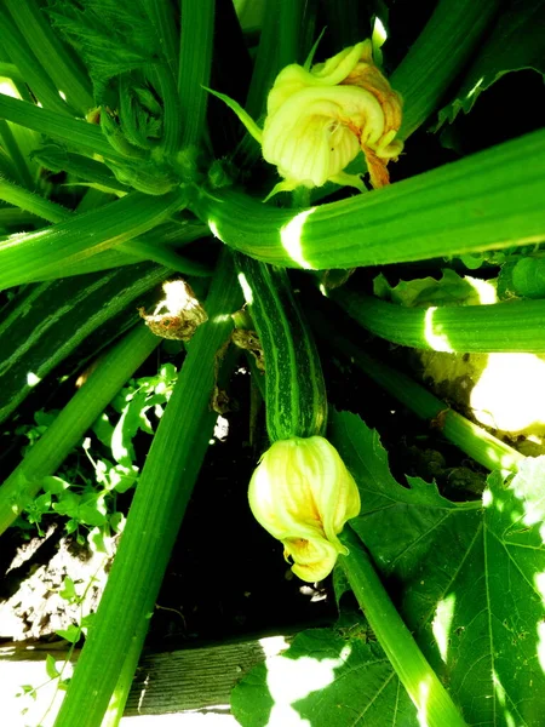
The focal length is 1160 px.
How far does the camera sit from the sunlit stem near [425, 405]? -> Approximately 828 mm
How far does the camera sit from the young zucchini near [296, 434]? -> Approximately 672 mm
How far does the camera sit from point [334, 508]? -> Approximately 630 mm
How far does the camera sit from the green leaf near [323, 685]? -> Approximately 736 mm
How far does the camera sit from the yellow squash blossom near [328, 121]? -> Approximately 589 mm
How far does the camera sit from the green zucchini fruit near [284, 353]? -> Approximately 715 mm
